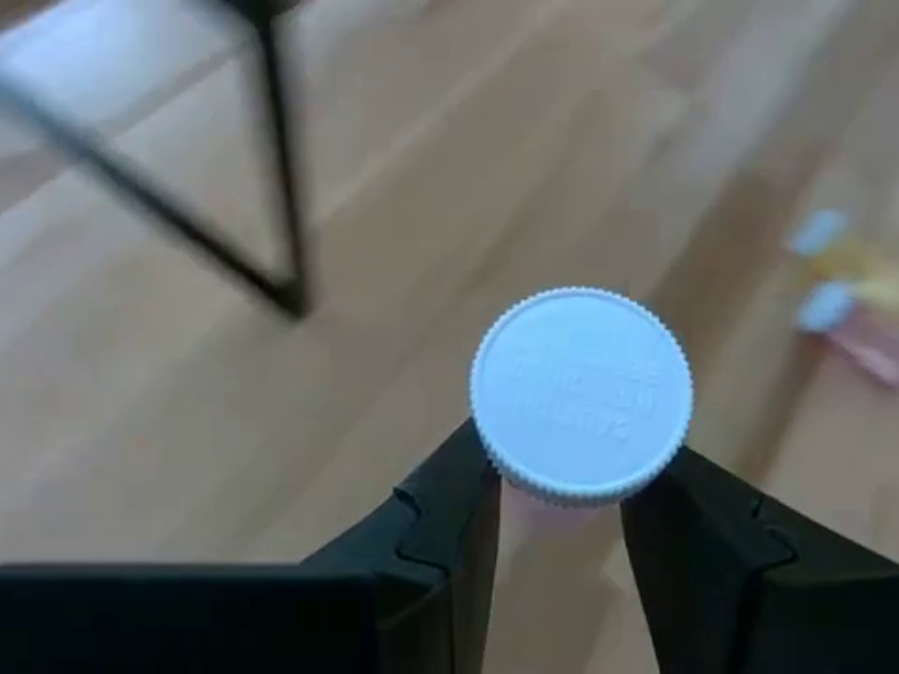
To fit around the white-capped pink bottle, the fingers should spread 2.7 centimeters.
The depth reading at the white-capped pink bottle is 7.2 centimeters.
